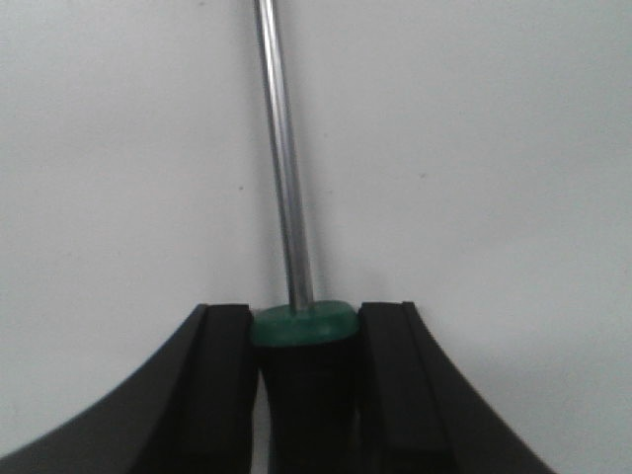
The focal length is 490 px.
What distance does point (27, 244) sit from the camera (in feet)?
0.416

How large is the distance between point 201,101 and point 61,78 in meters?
0.036

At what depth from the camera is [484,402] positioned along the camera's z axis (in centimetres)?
7.8

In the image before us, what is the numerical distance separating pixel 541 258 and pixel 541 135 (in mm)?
32

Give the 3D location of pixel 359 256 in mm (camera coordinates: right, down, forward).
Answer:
(14, 11, 128)

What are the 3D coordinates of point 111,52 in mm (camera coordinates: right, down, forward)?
(-49, -41, 124)

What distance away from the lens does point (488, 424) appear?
73 millimetres

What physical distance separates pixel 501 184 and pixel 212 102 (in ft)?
0.254

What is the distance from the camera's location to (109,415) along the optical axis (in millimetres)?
71

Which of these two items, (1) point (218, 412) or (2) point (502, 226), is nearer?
(1) point (218, 412)

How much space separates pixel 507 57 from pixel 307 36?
0.167 ft

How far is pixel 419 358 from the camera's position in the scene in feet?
0.298

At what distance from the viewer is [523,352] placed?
13.0cm

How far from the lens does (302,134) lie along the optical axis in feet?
0.412

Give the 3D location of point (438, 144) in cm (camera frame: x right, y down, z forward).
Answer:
(3.4, -1.8, 12.6)

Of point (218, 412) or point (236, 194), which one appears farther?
point (236, 194)

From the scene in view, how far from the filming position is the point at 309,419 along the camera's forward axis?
0.104 metres

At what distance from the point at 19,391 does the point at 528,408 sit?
0.135 meters

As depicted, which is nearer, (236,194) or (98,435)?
(98,435)

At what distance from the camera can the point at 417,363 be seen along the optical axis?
0.294 ft

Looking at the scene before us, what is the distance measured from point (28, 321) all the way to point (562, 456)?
14.7cm
